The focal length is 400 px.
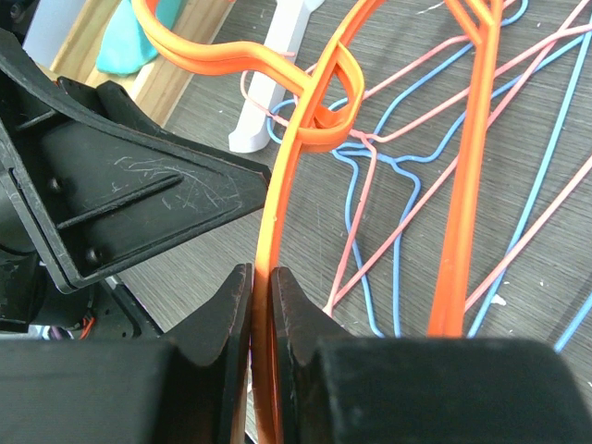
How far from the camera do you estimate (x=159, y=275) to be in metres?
0.406

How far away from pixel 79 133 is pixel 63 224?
35 millimetres

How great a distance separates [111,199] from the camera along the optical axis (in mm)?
149

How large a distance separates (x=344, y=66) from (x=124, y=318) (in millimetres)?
343

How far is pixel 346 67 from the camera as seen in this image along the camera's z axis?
0.176m

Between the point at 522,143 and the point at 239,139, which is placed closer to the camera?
the point at 522,143

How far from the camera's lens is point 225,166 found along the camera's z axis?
6.02 inches

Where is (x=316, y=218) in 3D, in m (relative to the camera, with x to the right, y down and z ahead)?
(0.017, -0.003, 0.335)

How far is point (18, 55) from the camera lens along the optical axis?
138 mm

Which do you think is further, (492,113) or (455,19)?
(455,19)

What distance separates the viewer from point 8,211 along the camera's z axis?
0.176 m

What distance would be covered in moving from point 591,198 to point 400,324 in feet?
0.454

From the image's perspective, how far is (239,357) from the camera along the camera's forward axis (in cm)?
8.3

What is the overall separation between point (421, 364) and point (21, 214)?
0.148 metres

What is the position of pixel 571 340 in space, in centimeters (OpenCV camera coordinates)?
(15.6, 6.8, 23.6)

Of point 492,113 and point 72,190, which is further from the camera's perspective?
point 492,113

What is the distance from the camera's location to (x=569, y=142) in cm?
26.4
